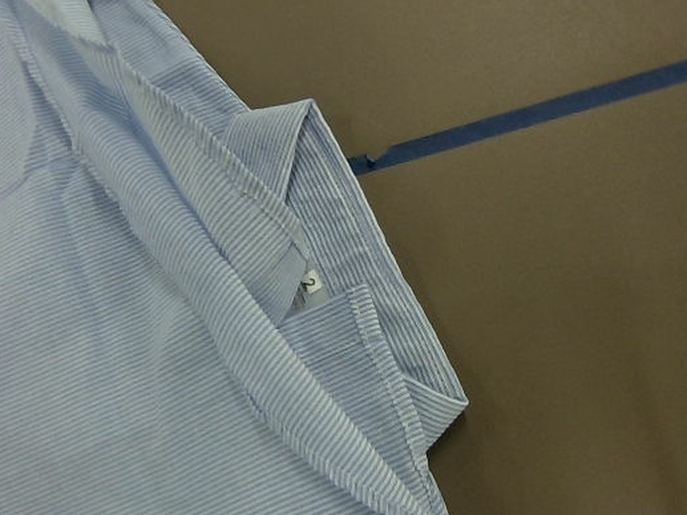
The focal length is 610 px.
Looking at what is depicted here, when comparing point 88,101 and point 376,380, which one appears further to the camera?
point 88,101

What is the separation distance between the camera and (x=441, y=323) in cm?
28.0

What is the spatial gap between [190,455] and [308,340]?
77 millimetres

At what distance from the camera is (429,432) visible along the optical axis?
0.861ft

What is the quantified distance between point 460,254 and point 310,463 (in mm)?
114

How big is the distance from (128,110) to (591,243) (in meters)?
0.221

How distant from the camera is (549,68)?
28.6 cm

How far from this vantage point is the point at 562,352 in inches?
10.42

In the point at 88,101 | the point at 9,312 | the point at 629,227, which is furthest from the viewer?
the point at 9,312

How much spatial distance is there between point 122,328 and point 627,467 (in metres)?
0.243

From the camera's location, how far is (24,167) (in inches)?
13.33

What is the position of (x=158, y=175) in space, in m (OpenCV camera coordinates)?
(-0.084, -0.037, 0.283)

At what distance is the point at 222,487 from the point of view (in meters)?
0.284

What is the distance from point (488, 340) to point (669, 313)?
77 millimetres

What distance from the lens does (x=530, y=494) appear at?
0.259 m

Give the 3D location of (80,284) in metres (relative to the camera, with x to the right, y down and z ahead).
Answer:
(-0.134, 0.014, 0.320)

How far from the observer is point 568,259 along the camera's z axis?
0.887 feet

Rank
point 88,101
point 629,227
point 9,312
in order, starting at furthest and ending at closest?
1. point 9,312
2. point 88,101
3. point 629,227

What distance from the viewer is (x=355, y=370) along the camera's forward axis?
27.6 centimetres

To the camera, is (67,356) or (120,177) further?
(67,356)

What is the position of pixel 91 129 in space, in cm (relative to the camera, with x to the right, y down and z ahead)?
(-11.7, -6.0, 29.1)

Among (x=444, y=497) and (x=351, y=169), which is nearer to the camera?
(x=444, y=497)

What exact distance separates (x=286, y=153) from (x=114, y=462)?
17.1cm
